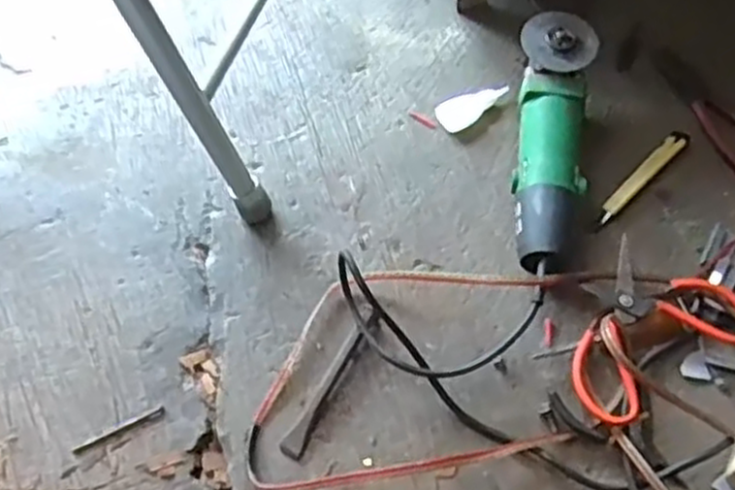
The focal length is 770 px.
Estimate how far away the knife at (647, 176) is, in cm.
78.3
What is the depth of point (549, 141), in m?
0.72
